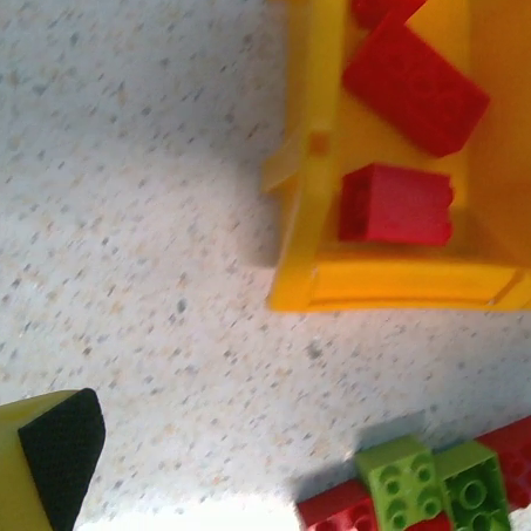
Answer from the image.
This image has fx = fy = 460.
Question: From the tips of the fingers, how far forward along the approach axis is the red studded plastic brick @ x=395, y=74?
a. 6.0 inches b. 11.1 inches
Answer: a

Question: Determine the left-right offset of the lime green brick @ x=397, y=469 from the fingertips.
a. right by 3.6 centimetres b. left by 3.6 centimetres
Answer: a

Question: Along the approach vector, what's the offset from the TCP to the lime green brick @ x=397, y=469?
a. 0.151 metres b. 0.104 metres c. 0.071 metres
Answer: c

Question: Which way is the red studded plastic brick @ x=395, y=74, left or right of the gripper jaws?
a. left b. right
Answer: b

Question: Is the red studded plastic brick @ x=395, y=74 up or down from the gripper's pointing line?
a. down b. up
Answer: b

